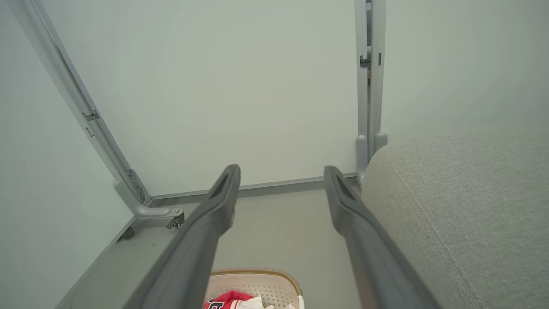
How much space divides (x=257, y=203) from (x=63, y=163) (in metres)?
0.650

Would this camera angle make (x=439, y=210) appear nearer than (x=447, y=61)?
Yes

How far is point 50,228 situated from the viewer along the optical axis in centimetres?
55.4

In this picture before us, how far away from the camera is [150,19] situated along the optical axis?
60.8cm

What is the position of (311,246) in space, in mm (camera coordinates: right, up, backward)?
(113, -285, -646)

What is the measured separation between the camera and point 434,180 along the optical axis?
32.3 centimetres

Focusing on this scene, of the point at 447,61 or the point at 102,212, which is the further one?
the point at 102,212

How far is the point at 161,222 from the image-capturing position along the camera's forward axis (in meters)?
0.851

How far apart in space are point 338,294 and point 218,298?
0.288m

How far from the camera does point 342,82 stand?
66.0cm

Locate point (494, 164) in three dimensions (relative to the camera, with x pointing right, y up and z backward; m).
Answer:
(0.329, -0.016, -0.302)

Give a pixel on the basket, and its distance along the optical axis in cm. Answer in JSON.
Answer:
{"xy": [257, 283], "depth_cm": 46.0}

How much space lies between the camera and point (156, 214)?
819mm

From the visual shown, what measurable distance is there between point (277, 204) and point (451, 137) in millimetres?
600

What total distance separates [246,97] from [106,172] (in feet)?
1.873

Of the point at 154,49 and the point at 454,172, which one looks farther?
the point at 154,49

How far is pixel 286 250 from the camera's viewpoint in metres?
0.651

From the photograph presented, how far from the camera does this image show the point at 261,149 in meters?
0.792
